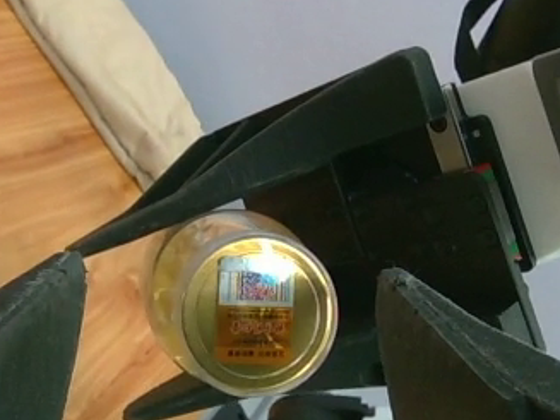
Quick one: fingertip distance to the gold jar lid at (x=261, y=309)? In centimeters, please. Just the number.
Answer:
1.6
